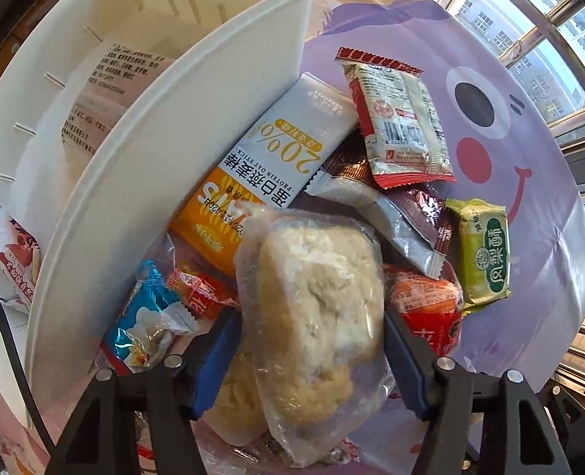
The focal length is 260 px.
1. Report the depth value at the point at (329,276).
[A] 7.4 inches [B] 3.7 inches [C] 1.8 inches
B
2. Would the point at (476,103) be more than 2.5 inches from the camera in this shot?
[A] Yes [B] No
A
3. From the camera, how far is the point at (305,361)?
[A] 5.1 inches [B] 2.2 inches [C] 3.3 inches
C
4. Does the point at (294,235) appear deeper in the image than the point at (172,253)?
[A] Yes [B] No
B
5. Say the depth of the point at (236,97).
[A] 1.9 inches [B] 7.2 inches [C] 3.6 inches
C
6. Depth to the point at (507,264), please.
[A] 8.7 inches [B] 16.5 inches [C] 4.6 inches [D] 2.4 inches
C
